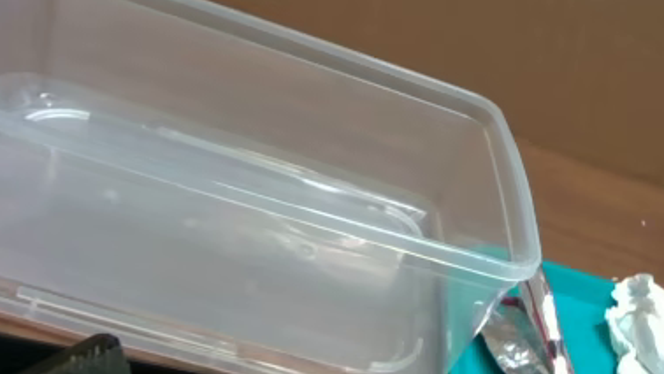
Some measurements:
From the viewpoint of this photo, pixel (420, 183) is 422 millimeters away.
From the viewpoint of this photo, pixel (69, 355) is 88 millimeters away.
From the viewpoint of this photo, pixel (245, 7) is 599 millimeters away.
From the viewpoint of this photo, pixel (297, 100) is 400 millimeters away.
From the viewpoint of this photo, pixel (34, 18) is 379 millimeters away.
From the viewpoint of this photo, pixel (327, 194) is 416 millimeters away.
